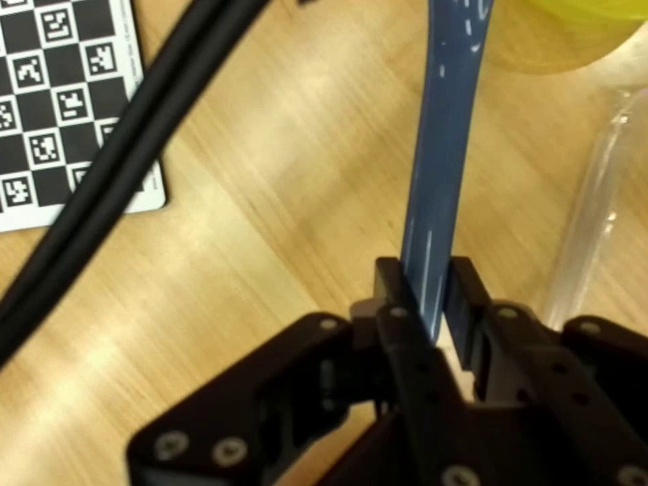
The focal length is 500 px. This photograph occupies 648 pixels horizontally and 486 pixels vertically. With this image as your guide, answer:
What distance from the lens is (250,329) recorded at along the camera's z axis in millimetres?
280

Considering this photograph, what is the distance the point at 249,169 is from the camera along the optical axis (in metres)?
0.271

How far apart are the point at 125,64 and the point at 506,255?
0.229 metres

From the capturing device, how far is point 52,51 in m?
0.274

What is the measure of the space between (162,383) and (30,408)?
84 millimetres

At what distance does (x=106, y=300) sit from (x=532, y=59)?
266mm

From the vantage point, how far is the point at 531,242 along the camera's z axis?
259mm

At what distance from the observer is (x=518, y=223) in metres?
0.258

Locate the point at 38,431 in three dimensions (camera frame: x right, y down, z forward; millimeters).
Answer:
(-171, 113, 302)

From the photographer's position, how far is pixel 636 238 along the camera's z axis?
0.832 ft

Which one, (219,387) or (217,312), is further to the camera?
(217,312)

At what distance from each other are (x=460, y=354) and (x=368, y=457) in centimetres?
7.7

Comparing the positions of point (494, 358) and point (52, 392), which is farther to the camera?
point (52, 392)

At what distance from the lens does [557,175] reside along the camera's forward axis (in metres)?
0.254

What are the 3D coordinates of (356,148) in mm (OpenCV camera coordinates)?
(18, -51, 264)

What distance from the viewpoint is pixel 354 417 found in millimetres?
282

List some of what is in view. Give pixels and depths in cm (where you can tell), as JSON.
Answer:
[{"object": "translucent blue fork", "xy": [439, 148], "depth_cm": 14.7}, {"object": "transparent plastic utensil", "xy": [591, 223]}]

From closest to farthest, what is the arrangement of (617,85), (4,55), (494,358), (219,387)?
1. (219,387)
2. (494,358)
3. (617,85)
4. (4,55)
